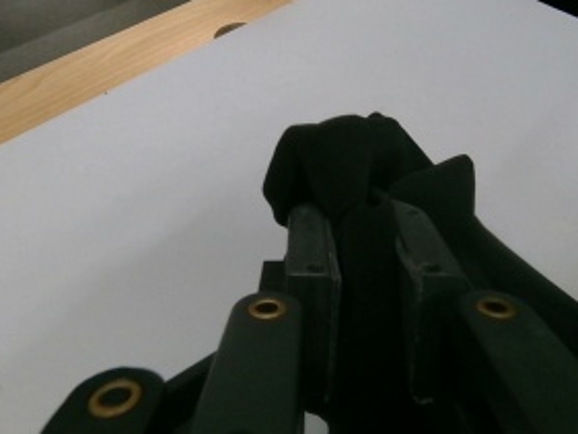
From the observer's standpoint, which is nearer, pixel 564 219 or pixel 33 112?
pixel 564 219

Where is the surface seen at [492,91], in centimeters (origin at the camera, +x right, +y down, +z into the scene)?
(16.8, -10.4, 35.9)

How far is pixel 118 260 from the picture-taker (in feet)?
0.86

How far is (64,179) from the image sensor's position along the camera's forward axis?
0.971 feet

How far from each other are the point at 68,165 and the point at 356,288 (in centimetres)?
27.3

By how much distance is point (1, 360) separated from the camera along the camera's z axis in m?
0.23

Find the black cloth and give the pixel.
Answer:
(354, 159)

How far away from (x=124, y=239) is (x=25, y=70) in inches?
52.06

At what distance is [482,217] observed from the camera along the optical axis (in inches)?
11.18

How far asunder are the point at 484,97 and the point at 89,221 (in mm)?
308

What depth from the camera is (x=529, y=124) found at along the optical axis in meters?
0.34

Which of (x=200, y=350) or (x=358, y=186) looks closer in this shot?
(x=358, y=186)

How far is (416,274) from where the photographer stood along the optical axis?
0.254 ft

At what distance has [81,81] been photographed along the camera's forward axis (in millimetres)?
388

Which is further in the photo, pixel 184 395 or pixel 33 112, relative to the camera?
pixel 33 112

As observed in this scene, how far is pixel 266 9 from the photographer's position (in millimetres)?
461

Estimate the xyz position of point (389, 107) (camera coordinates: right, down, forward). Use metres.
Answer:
(0.079, -0.085, 0.344)

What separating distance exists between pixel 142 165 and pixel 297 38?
0.19m
